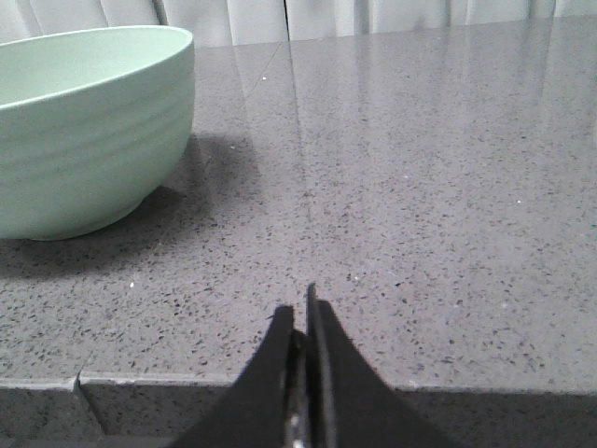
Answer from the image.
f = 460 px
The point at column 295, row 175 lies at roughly 0.326 m from the camera.
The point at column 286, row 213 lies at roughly 0.284 m from the camera.
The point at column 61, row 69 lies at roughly 0.356 m from the camera.
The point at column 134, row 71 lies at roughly 0.218 m from the camera.
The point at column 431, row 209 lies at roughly 0.270 m from the camera.
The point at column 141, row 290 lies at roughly 0.233 m from the camera.
